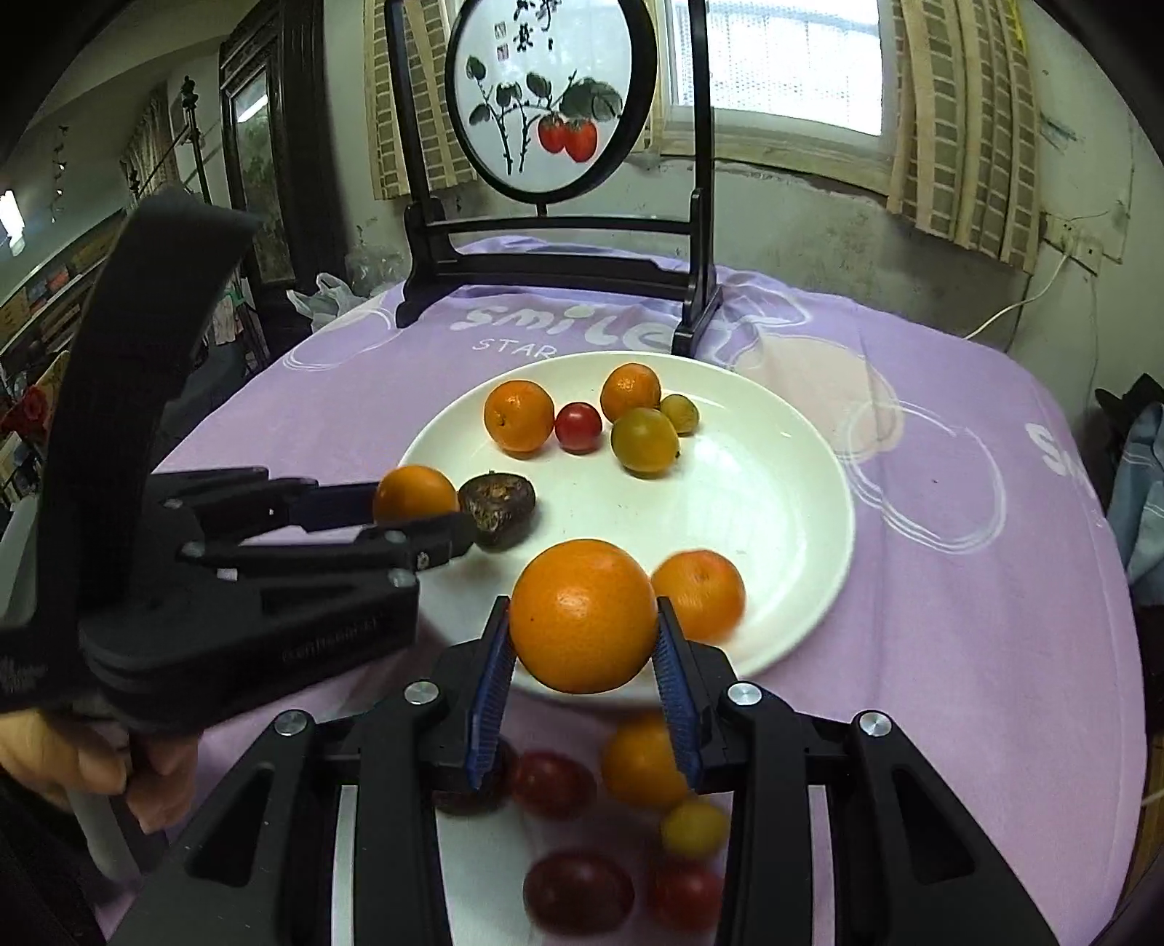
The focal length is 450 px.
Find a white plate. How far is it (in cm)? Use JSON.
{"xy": [757, 487], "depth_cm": 25.5}
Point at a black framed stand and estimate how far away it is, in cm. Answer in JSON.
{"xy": [442, 271], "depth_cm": 49.8}
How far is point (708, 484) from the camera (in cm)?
26.0
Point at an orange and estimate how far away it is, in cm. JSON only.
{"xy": [583, 615], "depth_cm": 9.3}
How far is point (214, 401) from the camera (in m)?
1.347
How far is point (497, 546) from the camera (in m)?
0.238
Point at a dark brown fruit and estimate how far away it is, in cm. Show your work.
Pixel: (499, 501)
Edges: (486, 475), (517, 541)
Size in the image = √((517 − 486)² + (541 − 475)²) = 73 px
Real size ≈ 3.9 cm
Distance from the camera = focal length × real size ÷ size in the image = 450 × 3.9 ÷ 73 = 24.0 cm
